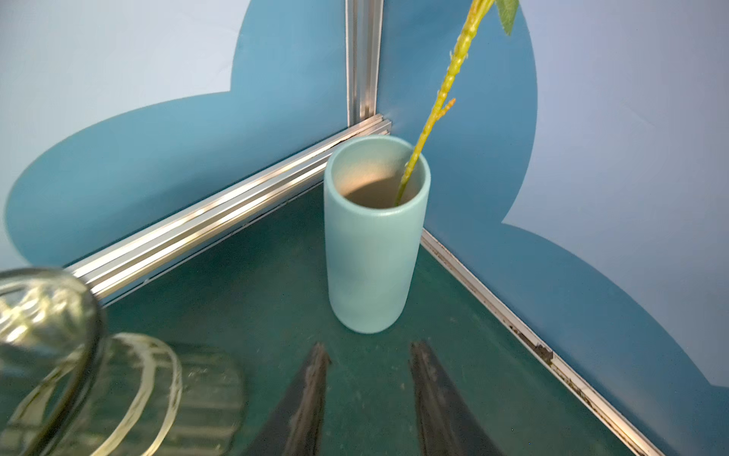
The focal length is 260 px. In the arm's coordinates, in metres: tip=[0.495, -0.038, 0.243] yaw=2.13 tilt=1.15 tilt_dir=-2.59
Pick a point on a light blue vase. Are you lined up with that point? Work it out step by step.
Light blue vase: pixel (373, 231)
Where the gripper would land if lowered straight down: (364, 413)
Gap right in the picture: about 0.002 m
Gap up in the picture: about 0.084 m
Picture right, in the arm's axes = (cos(yaw), sin(yaw)) = (cos(2.13), sin(2.13)) = (-0.531, 0.848)
Picture up, in the arm's axes = (-sin(yaw), cos(yaw)) = (-0.848, -0.531)
Move = gap right * picture right + gap up * picture up = 0.002 * (-0.531, 0.848) + 0.084 * (-0.848, -0.531) = (-0.072, -0.043) m
Goal = tip + move = (0.495, -0.038) + (-0.072, -0.043) = (0.423, -0.081) m
Distance to move = sqrt((-0.072)^2 + (-0.043)^2) = 0.084 m
Lined up (within 0.02 m)? 0.084 >= 0.02, so no
